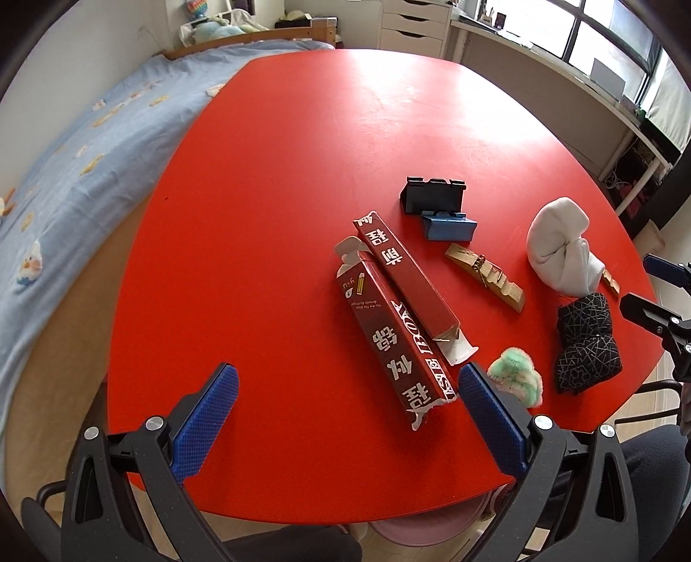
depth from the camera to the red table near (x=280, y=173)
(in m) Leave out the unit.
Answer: 0.181
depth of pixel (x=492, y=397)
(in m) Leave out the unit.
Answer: 0.081
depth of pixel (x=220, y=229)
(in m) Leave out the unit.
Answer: 0.155
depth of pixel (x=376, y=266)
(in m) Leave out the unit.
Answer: 0.131
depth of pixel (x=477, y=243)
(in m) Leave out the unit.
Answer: 0.158
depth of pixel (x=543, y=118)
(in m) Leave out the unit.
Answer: 1.170
